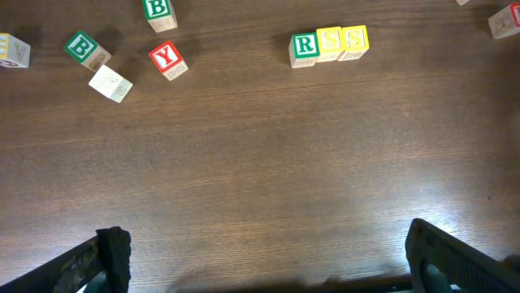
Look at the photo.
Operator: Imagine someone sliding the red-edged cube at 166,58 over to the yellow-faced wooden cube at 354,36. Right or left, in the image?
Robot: right
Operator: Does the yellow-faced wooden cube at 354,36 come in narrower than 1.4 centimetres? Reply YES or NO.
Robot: NO
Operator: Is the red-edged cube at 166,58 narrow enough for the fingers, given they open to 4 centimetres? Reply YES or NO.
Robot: YES
